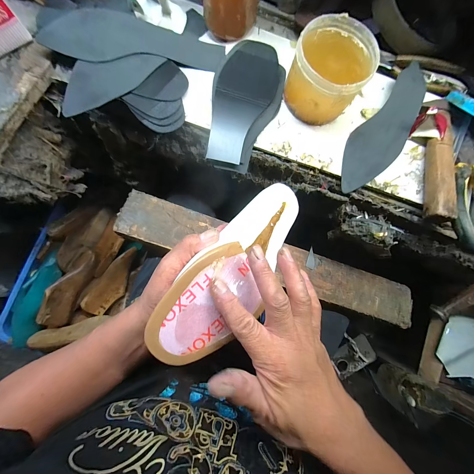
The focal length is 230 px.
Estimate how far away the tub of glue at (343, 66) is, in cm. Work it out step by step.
Edges: (362, 23), (290, 111)
Actual span ≈ 16.1 cm
Apparent span = sqrt((362 - 290)^2 + (111 - 23)^2) = 114 px
Depth = focal length * actual span / apparent span = 230 * 16.1 / 114 = 32.5 cm
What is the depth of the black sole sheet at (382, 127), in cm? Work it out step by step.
Edges: (424, 81), (340, 185)
Actual span ≈ 20.6 cm
Apparent span = sqrt((424 - 340)^2 + (185 - 81)^2) = 134 px
Depth = focal length * actual span / apparent span = 230 * 20.6 / 134 = 35.4 cm
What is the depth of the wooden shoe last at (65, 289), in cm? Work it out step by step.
Edges: (88, 250), (45, 327)
Actual span ≈ 24.6 cm
Apparent span = sqrt((88 - 45)^2 + (327 - 250)^2) = 88 px
Depth = focal length * actual span / apparent span = 230 * 24.6 / 88 = 64.3 cm
